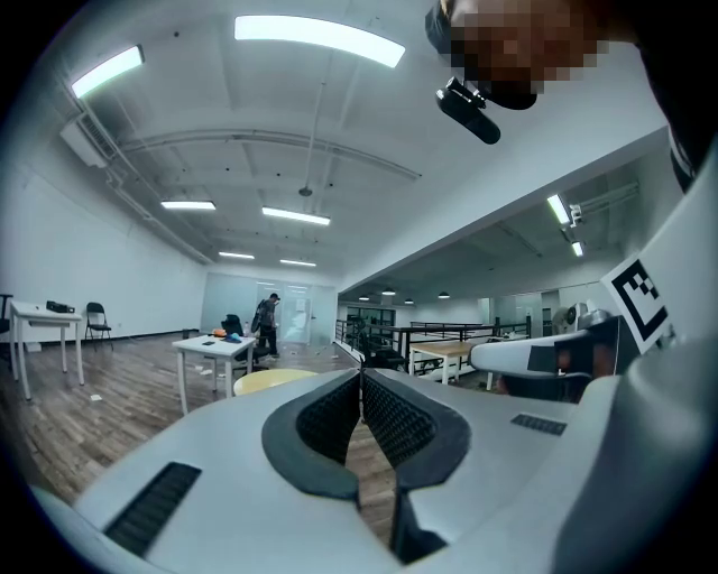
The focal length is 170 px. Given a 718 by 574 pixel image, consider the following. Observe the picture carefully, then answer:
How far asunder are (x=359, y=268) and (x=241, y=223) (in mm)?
3953

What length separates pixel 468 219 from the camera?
158.4 cm

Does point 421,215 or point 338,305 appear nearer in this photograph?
point 421,215

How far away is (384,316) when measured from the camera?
668.8 centimetres

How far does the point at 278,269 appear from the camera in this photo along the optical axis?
600.1 centimetres

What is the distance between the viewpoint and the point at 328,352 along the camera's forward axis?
202.24 inches

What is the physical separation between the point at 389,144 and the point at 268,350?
3.798 meters

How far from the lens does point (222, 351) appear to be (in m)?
1.190

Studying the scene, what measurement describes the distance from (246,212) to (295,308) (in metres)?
3.694

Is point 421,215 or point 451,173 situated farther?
point 421,215

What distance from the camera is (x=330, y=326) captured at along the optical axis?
647.2 cm

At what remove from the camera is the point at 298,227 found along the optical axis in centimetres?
483.7

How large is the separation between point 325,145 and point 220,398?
3556 millimetres

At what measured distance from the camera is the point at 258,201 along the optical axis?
11.272 feet

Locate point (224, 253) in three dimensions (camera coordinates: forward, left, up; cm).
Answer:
(495.7, 474.0, 113.7)

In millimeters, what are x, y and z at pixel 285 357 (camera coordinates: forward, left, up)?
(4025, 1957, -1847)

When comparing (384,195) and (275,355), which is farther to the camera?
(275,355)

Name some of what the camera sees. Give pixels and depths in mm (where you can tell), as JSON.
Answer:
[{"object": "distant person", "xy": [267, 323]}, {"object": "white desk", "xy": [219, 350], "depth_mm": 1197}]
